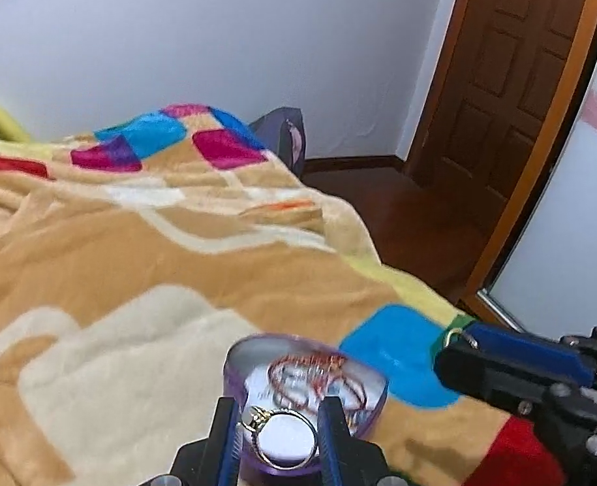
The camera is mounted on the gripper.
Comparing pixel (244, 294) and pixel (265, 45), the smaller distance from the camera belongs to pixel (244, 294).
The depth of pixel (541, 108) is 4.8 feet.
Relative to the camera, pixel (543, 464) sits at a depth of 0.7 feet.
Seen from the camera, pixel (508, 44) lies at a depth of 5.0 feet.
